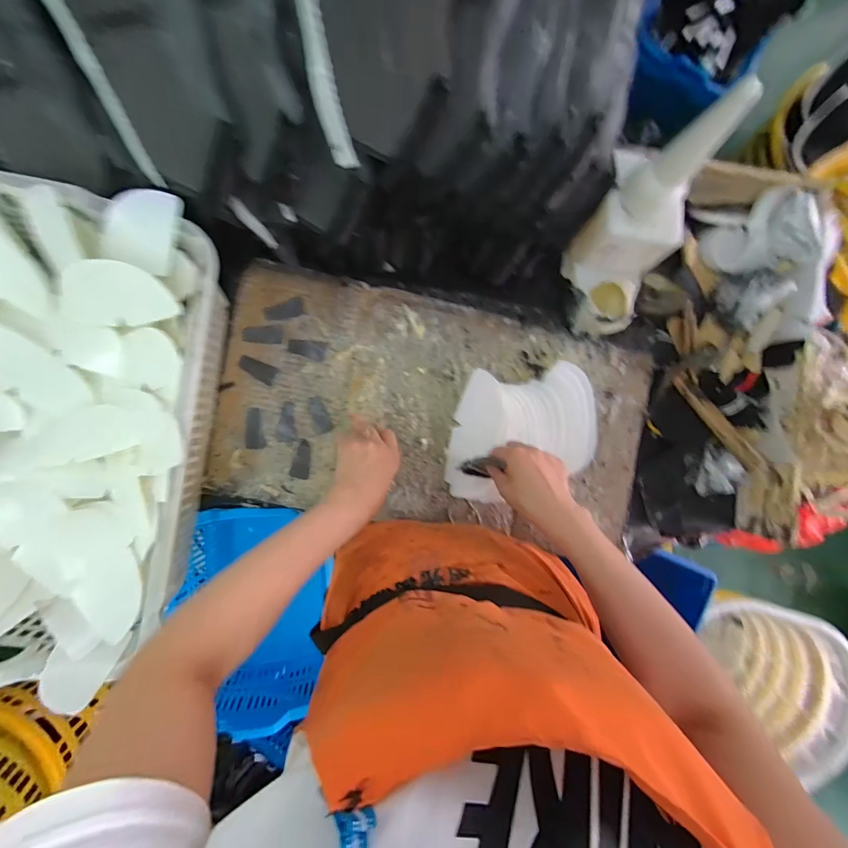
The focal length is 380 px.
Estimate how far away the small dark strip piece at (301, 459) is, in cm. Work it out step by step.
Edge pixels: (306, 439), (297, 479)
Actual span ≈ 5.6 cm
Span in pixels = √((306 − 297)² + (479 − 439)²) = 41 px
Depth = focal length × actual span ÷ span in pixels = 380 × 5.6 ÷ 41 = 51.9 cm
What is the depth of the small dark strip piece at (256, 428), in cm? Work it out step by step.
Edge pixels: (252, 407), (256, 449)
Actual span ≈ 5.9 cm
Span in pixels = √((256 − 252)² + (449 − 407)²) = 42 px
Depth = focal length × actual span ÷ span in pixels = 380 × 5.9 ÷ 42 = 53.4 cm
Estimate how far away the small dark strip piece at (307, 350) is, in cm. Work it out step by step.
Edge pixels: (287, 346), (326, 353)
Actual span ≈ 5.7 cm
Span in pixels = √((326 − 287)² + (353 − 346)²) = 40 px
Depth = focal length × actual span ÷ span in pixels = 380 × 5.7 ÷ 40 = 54.1 cm
